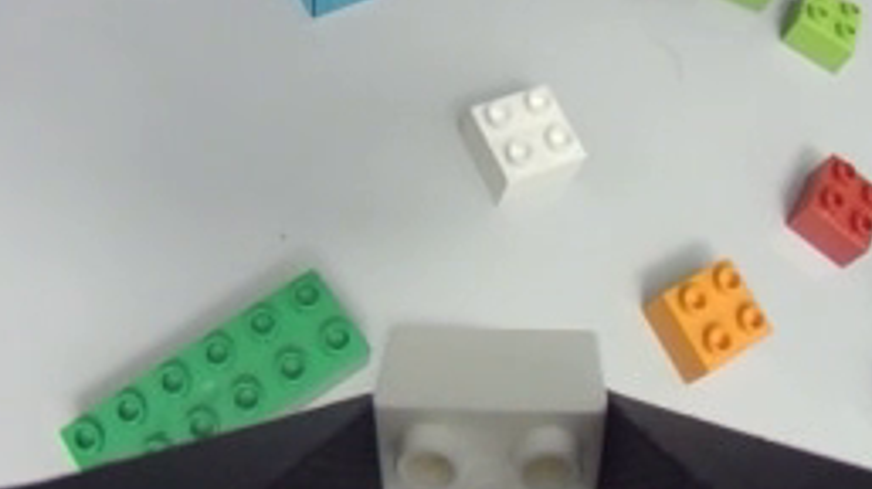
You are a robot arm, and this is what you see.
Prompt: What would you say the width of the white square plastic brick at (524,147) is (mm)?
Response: 34 millimeters.

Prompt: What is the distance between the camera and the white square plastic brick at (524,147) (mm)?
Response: 263 millimeters.

